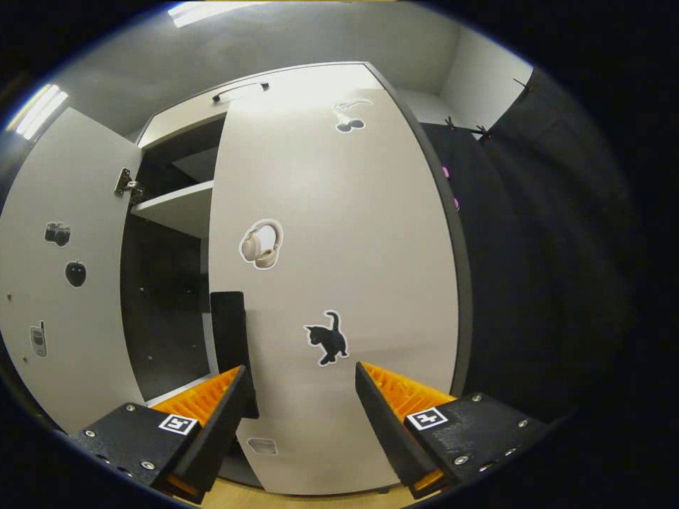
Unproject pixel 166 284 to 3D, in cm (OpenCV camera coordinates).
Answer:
(-38.3, 7.6, 39.4)

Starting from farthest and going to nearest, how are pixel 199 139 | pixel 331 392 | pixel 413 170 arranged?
pixel 199 139, pixel 413 170, pixel 331 392

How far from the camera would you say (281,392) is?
0.191m

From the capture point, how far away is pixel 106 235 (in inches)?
8.82

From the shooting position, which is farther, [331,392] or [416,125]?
[416,125]

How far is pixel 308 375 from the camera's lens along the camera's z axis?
19.5cm

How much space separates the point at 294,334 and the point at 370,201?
16.9cm

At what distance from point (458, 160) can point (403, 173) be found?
0.773 metres

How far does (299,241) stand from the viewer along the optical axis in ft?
0.724

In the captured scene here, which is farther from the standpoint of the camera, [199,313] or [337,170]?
[199,313]

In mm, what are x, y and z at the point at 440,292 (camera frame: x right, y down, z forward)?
(103, 41, 209)

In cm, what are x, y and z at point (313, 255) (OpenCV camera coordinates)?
(-2.5, 0.1, 21.8)

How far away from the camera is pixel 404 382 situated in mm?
114

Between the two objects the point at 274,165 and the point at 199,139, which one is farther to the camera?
the point at 199,139

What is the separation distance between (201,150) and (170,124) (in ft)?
0.354

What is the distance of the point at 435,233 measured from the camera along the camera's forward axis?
0.723ft

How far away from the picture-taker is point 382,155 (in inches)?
9.47

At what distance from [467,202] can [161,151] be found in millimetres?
945

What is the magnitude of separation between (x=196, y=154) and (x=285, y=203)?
367 mm

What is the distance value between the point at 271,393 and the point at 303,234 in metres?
0.197

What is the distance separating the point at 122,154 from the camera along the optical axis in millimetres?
235

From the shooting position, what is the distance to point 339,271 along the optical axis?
0.214 metres

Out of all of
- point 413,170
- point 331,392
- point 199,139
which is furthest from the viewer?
point 199,139
